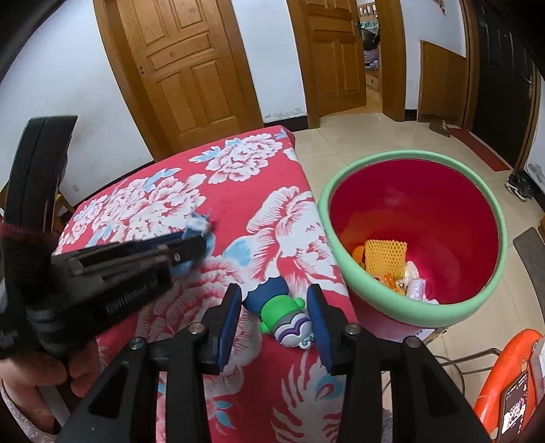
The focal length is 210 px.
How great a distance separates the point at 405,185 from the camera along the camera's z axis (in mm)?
277

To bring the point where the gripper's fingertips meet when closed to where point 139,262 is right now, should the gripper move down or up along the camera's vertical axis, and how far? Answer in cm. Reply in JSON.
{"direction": "up", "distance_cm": 2.4}

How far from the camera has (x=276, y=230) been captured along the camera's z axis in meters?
0.180

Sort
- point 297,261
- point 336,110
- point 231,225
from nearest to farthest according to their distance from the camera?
point 297,261, point 231,225, point 336,110

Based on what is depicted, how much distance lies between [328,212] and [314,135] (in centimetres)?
146.7

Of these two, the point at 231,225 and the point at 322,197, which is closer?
the point at 231,225

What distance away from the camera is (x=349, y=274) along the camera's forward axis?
0.162 m

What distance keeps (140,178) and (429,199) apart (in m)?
0.511

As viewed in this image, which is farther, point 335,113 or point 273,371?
point 335,113

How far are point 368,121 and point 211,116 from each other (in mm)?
1383

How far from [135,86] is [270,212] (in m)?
1.794

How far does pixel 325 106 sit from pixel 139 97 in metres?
1.646

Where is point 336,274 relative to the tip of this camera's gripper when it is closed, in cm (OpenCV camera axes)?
(4.4, -1.0, 1.4)

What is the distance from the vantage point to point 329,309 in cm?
9.4

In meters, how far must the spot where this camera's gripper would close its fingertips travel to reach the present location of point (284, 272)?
0.027

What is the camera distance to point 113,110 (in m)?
1.061

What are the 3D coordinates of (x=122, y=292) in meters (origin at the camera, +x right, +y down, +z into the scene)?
(-0.063, 0.023, 0.068)

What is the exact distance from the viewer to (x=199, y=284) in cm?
15.9

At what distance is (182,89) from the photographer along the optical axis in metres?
1.272

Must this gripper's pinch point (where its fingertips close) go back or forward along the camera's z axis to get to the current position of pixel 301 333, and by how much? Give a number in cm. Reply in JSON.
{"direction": "back", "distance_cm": 2.6}

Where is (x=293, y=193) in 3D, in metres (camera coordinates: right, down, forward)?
(0.021, -0.044, 0.206)

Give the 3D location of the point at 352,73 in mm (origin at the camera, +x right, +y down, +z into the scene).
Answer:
(780, -1614, 1479)

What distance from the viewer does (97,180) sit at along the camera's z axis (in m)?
1.482

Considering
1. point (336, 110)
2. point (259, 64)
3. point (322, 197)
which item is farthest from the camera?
point (336, 110)

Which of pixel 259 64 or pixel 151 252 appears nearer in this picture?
pixel 151 252

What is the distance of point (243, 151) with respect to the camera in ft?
0.957

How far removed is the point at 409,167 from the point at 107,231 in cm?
46.4
